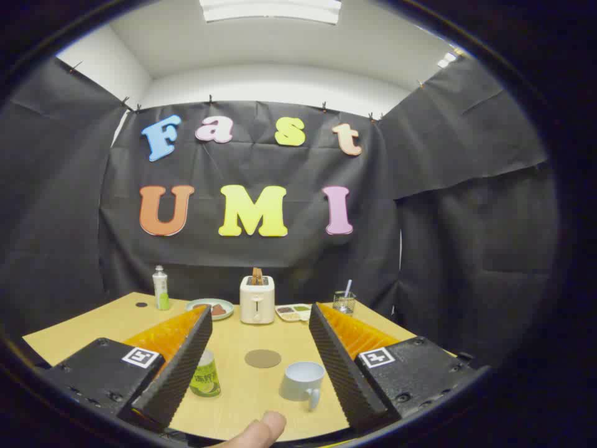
Relative to the camera, the small divided tray located at [293, 311] sits at a depth of 760 mm.
Relative to the camera, point [199, 188] sits at a depth of 944 mm.
Relative to the camera, point [366, 213] sits at a depth of 1151 mm.
Relative to the camera, point [252, 229] sits at a depth of 978 mm.
